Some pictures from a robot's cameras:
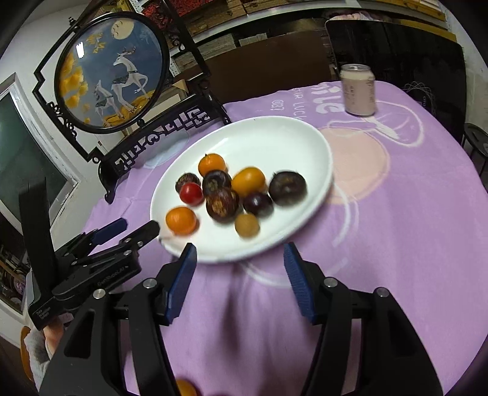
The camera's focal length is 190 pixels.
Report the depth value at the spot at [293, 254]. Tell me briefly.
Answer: About 104 mm from the camera.
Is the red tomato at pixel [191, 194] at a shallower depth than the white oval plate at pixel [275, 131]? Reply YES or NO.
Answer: YES.
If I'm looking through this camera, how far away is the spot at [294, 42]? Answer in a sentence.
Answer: I'd estimate 668 mm.
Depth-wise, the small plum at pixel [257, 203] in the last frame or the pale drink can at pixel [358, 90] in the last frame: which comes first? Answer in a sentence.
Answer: It's the small plum.
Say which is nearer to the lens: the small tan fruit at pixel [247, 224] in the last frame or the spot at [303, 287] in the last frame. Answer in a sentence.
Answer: It's the spot at [303, 287] in the last frame.
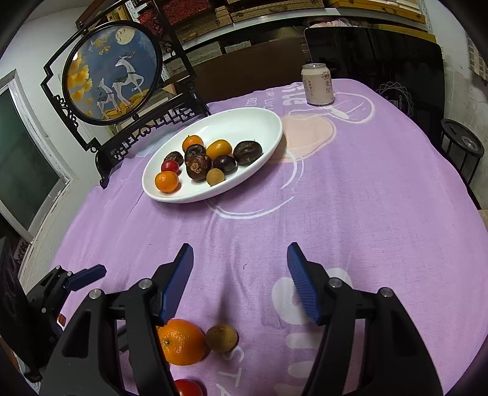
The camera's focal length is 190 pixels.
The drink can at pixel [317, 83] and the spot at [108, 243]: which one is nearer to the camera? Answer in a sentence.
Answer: That's the spot at [108, 243].
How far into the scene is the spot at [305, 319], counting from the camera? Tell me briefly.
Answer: Roughly 121 mm.
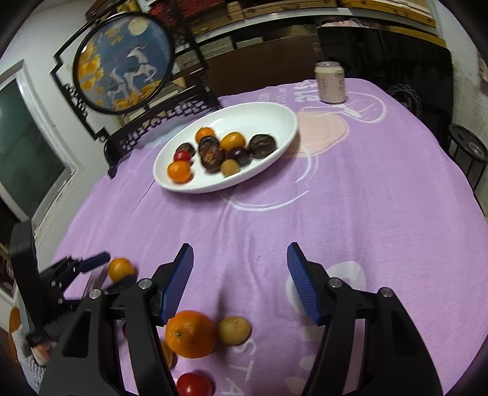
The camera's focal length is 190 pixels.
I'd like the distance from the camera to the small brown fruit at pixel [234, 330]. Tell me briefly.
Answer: Roughly 120 mm from the viewpoint.
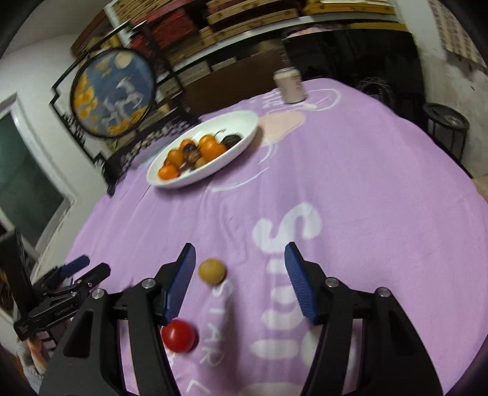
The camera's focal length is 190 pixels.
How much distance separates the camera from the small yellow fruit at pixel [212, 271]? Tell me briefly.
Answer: About 160 mm.
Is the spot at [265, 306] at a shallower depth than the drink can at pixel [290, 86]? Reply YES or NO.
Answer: YES.
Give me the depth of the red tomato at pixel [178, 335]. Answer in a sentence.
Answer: The camera is 114 mm from the red tomato at pixel [178, 335].
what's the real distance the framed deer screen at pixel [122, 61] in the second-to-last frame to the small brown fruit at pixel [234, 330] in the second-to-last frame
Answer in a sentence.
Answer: It comes to 586 mm.
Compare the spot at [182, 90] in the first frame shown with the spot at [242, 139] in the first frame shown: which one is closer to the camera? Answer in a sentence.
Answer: The spot at [242, 139] in the first frame shown is closest.
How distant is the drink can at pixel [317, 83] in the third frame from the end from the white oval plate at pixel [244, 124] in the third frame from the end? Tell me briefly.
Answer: Roughly 179 mm.
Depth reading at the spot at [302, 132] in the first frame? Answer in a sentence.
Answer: It's about 246 mm away.
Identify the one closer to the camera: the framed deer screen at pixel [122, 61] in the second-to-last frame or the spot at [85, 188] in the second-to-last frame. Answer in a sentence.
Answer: I'd say the framed deer screen at pixel [122, 61] in the second-to-last frame.
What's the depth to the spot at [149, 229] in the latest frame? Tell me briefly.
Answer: About 273 mm.
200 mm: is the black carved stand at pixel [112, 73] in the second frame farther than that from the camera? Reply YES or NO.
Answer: YES.
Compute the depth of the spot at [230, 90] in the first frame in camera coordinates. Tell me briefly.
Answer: 978 mm.
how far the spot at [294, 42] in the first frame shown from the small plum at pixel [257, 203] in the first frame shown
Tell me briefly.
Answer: ~958 mm
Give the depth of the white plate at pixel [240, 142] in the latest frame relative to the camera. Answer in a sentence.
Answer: I'd estimate 275 mm.
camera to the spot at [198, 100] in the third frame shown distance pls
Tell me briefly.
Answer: Estimated at 470 mm.
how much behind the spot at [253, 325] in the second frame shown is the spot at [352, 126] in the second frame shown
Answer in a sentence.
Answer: That's about 125 mm.
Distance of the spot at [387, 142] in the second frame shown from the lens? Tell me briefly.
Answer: Approximately 203 mm.
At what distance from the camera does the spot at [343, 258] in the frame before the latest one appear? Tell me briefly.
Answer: Around 141 mm.
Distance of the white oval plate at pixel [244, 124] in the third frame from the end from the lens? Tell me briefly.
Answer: 349 mm, roughly.
